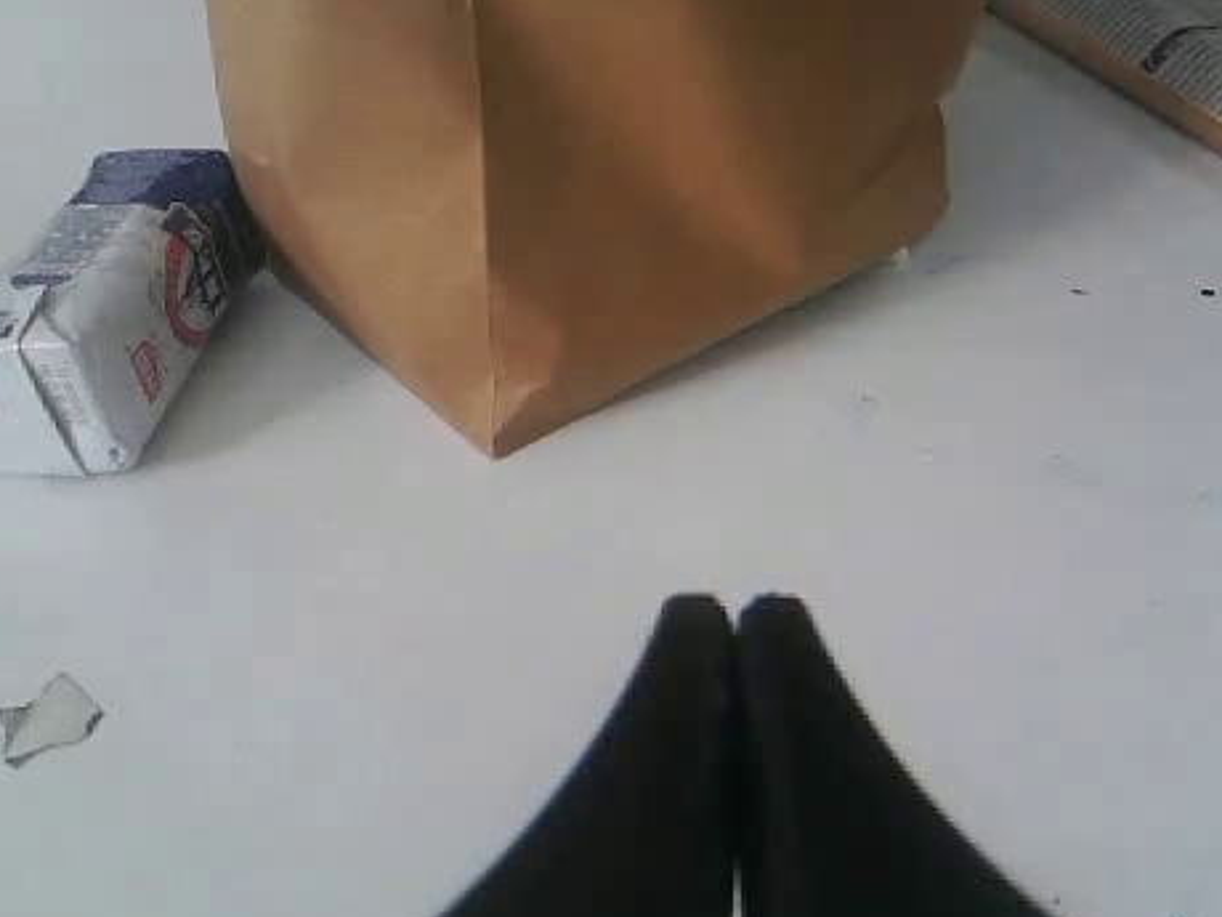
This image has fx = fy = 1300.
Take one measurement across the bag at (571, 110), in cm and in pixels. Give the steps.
Real size ≈ 21.4 cm
Endpoints: (221, 110), (941, 110)
Size in the image = 941 − 221 = 720 px
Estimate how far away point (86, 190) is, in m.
0.394
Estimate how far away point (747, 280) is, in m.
0.383
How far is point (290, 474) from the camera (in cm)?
36.4
